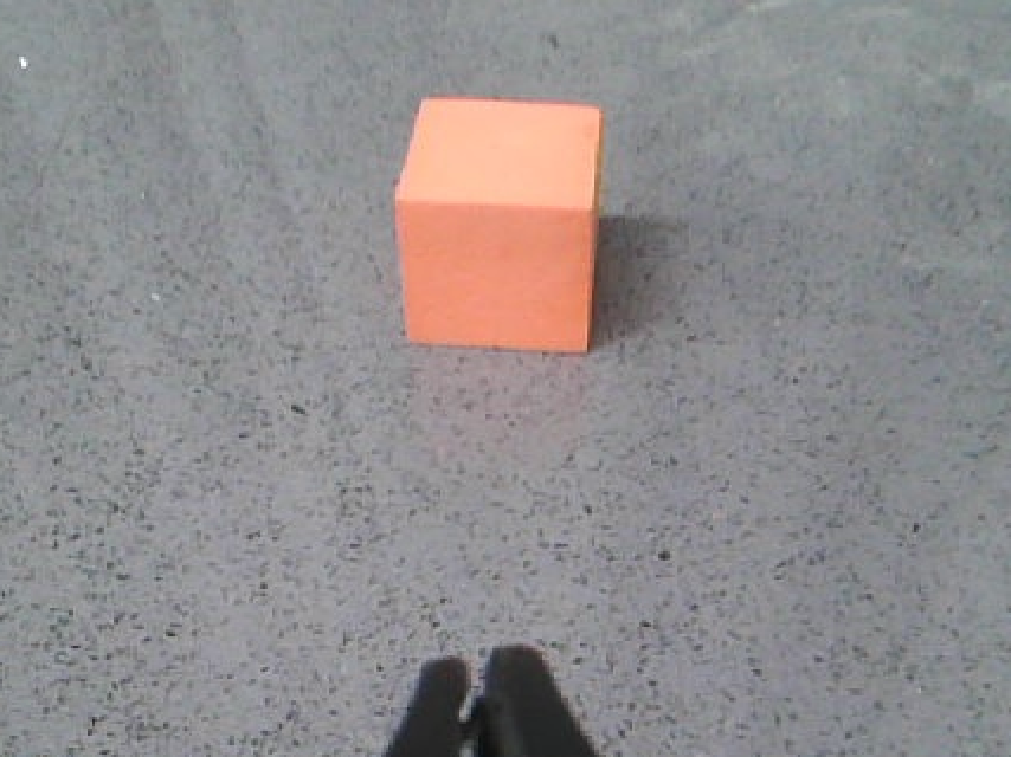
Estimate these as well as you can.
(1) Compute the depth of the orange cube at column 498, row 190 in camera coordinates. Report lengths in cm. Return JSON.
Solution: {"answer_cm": 35.6}
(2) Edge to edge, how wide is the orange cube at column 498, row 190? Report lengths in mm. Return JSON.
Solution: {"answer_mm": 61}
